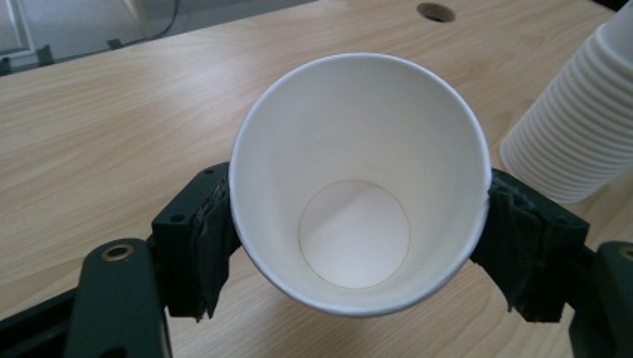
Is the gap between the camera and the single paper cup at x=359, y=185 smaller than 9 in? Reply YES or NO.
YES
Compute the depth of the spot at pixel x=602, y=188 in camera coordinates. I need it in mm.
It's roughly 251 mm from the lens.
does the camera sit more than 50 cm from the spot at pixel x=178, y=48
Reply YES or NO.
NO
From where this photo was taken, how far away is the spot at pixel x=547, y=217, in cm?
I'd say 7.0 cm.
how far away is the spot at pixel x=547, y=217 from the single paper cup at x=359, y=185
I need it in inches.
Looks like 3.3 in.
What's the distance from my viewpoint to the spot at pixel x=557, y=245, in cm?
6.9 cm or so.
